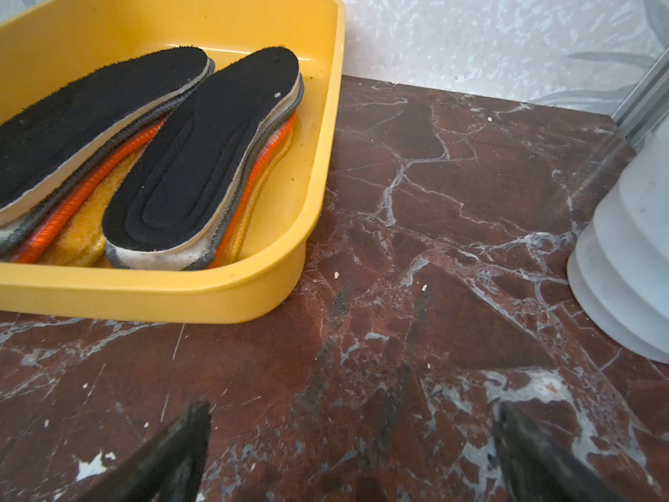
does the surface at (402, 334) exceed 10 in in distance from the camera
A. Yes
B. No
B
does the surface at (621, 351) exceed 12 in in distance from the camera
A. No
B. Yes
A
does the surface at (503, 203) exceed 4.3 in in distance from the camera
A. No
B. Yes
B
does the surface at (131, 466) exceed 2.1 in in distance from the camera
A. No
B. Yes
B
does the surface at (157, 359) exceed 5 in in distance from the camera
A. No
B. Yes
B
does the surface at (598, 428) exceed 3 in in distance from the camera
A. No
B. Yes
B
